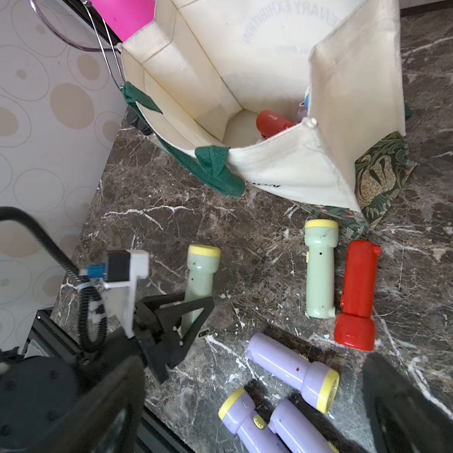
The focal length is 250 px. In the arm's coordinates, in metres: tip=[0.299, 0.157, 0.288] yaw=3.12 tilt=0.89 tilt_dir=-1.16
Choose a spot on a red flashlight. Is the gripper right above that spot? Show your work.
Red flashlight: at (356, 324)
Going straight down, the gripper lands at: (348, 334)
Error right in the image ≈ 0.010 m
Error up in the image ≈ 0.010 m
Image right, in the arm's axes = (cos(yaw), sin(yaw)) = (cos(3.12), sin(3.12)) = (-1.000, 0.022)
Image up, in the arm's axes = (-sin(yaw), cos(yaw)) = (-0.022, -1.000)
Move = error right × image right + error up × image up = 0.010 × (-1.000, 0.022) + 0.010 × (-0.022, -1.000) = (-0.010, -0.010) m
Goal = tip + move = (0.299, 0.157) + (-0.010, -0.010) = (0.289, 0.147) m
Distance to move = √((-0.010)² + (-0.010)²) = 0.014 m
Lined up (within 0.02 m)? 0.014 < 0.02, so yes
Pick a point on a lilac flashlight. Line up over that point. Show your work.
Lilac flashlight: at (313, 378)
Going straight down, the gripper lands at: (348, 334)
Error right in the image ≈ -0.045 m
Error up in the image ≈ -0.047 m
Image right, in the arm's axes = (cos(yaw), sin(yaw)) = (cos(3.12), sin(3.12)) = (-1.000, 0.022)
Image up, in the arm's axes = (-sin(yaw), cos(yaw)) = (-0.022, -1.000)
Move = error right × image right + error up × image up = -0.045 × (-1.000, 0.022) + (-0.047) × (-0.022, -1.000) = (0.046, 0.046) m
Goal = tip + move = (0.299, 0.157) + (0.046, 0.046) = (0.345, 0.203) m
Distance to move = √(0.046² + 0.046²) = 0.065 m
Already lined up (within 0.02 m)? 0.065 ≥ 0.02, so no
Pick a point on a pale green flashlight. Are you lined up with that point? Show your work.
Pale green flashlight: at (320, 230)
Going straight down, the gripper lands at: (348, 334)
Error right in the image ≈ -0.021 m
Error up in the image ≈ 0.119 m
Image right, in the arm's axes = (cos(yaw), sin(yaw)) = (cos(3.12), sin(3.12)) = (-1.000, 0.022)
Image up, in the arm's axes = (-sin(yaw), cos(yaw)) = (-0.022, -1.000)
Move = error right × image right + error up × image up = -0.021 × (-1.000, 0.022) + 0.119 × (-0.022, -1.000) = (0.018, -0.119) m
Goal = tip + move = (0.299, 0.157) + (0.018, -0.119) = (0.317, 0.038) m
Distance to move = √(0.018² + (-0.119)²) = 0.120 m
Lined up (within 0.02 m)? 0.120 ≥ 0.02, so no
